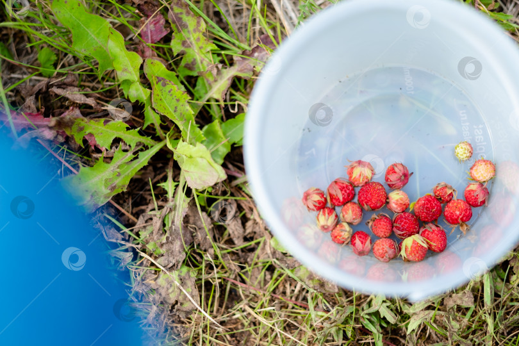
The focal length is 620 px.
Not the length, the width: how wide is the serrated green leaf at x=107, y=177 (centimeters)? 2.2 cm
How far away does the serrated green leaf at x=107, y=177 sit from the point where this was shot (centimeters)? 36.7 cm
